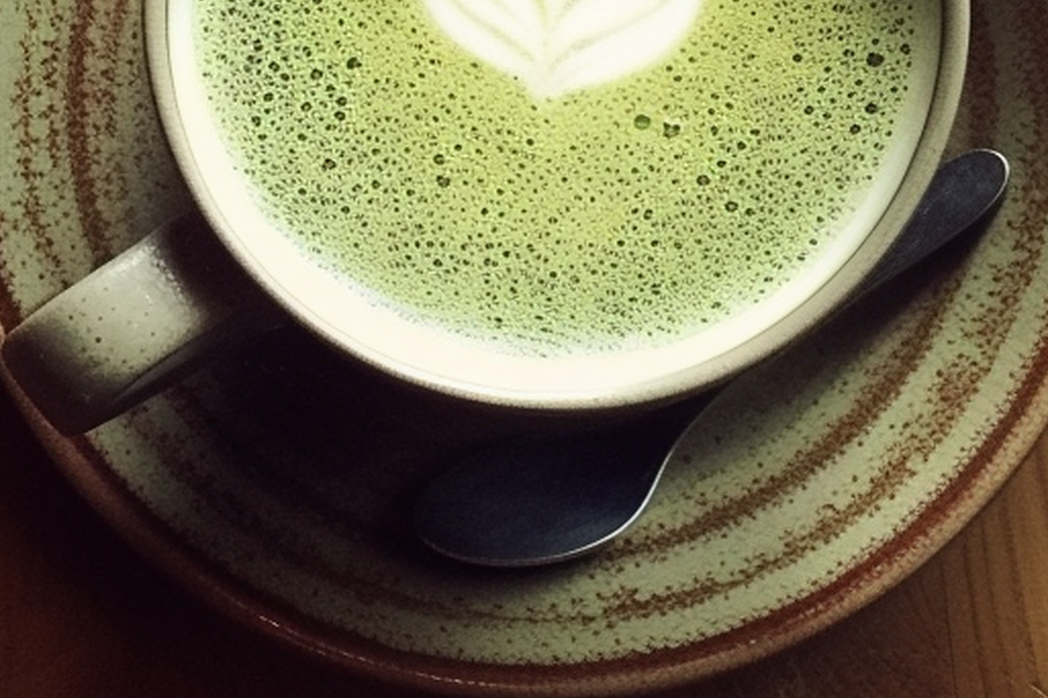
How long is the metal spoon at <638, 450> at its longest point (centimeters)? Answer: ~8.7 centimetres
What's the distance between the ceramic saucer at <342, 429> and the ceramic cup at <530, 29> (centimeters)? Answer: ~5.8 centimetres
